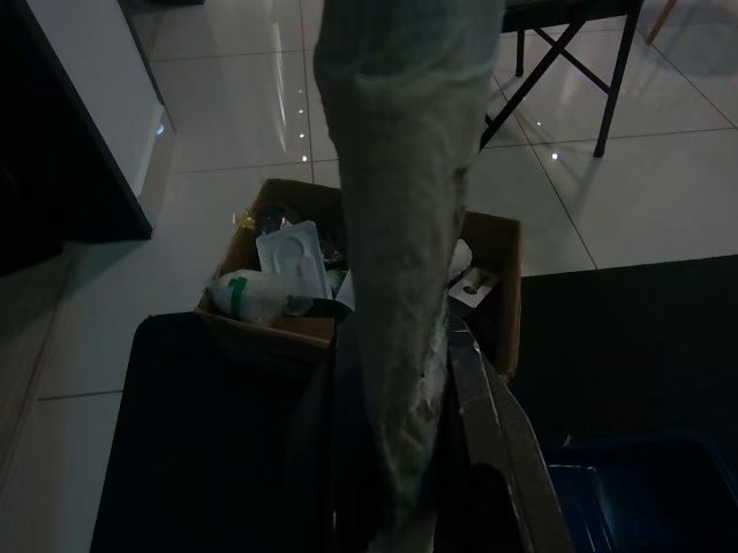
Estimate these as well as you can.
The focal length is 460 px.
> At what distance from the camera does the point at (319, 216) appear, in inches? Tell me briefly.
The estimated depth of the point at (319, 216) from the camera is 29.7 inches.
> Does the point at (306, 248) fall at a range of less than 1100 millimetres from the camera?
yep
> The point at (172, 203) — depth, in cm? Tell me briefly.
The distance from the camera to the point at (172, 203) is 94.8 centimetres.
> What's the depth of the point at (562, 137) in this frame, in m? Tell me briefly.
The range from the camera to the point at (562, 137) is 1.082 metres.
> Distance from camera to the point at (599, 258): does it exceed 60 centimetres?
yep
